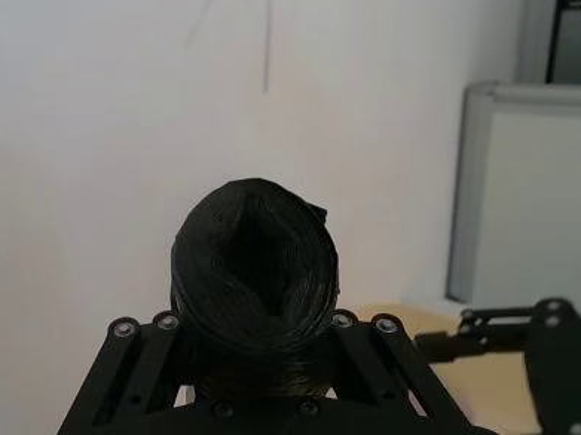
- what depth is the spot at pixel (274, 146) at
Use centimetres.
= 39.5
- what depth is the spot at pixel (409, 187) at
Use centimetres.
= 66.6
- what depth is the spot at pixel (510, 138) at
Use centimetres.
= 78.4
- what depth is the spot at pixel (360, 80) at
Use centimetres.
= 48.8
